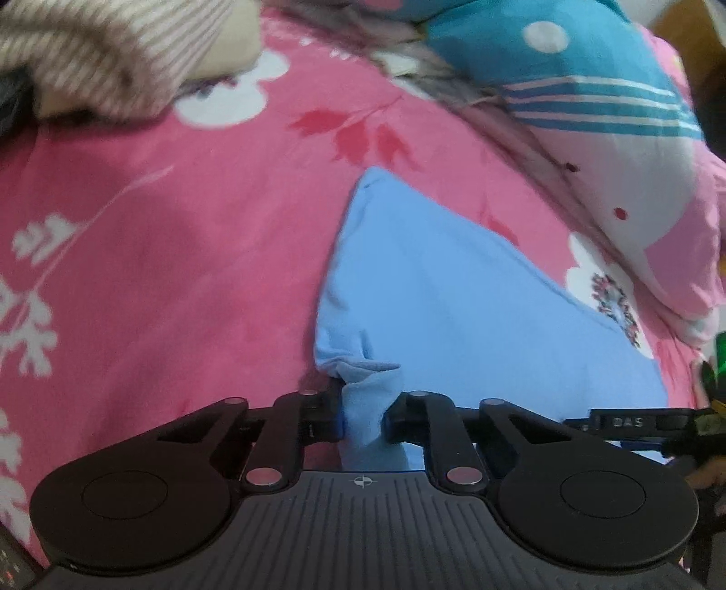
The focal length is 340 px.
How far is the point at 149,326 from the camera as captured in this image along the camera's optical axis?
0.392 ft

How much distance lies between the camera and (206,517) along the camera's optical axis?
0.149 feet

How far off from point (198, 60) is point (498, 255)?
11.53 inches

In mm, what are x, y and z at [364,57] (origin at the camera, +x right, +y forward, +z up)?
(0, 393, 349)

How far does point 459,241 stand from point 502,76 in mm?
281

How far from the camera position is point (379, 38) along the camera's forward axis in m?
0.397

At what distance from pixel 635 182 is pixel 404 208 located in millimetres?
320

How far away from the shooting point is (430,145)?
31.0 centimetres

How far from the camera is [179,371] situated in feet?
0.388

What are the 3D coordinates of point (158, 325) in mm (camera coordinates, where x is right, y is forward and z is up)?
(-86, 122, -10)

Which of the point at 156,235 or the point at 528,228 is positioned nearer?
the point at 156,235

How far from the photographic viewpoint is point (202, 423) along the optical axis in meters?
0.079

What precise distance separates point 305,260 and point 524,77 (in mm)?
370

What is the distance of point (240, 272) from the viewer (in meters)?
0.153

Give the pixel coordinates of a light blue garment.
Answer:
(458, 299)

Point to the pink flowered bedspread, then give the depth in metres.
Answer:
[159,253], 0.136 metres

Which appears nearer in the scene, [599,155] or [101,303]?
[101,303]

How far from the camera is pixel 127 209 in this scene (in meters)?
0.138

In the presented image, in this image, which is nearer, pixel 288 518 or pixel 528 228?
pixel 288 518

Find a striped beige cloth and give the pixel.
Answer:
(105, 54)
